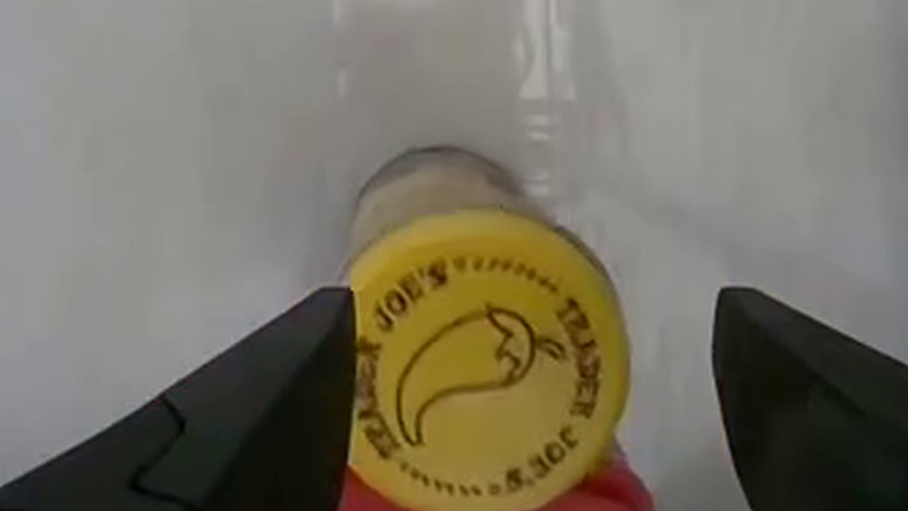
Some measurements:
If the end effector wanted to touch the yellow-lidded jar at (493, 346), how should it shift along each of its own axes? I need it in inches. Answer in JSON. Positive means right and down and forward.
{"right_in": -0.2, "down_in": 0.4, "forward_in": 0.6}
